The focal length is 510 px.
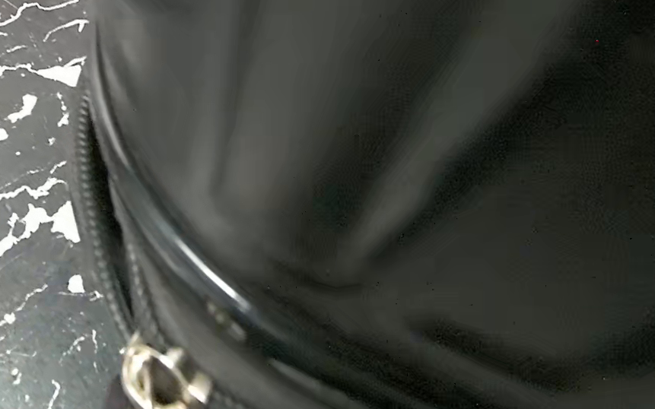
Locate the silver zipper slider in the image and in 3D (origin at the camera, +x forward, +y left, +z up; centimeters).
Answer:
(159, 388), at (9.4, 3.0, -3.1)

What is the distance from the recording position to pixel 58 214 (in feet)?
0.604

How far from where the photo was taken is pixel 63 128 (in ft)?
0.653

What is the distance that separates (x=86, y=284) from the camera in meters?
0.178

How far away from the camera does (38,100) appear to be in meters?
0.201

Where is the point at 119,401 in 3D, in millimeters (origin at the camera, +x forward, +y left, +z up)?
(87, 35, -32)

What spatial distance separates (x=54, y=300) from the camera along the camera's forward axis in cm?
17.2

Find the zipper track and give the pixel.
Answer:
(101, 219)

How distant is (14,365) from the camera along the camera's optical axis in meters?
0.160

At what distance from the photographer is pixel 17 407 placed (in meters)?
0.156

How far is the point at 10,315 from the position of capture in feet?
0.542

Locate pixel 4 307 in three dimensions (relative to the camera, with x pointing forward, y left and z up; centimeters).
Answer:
(16.5, 11.3, -3.7)
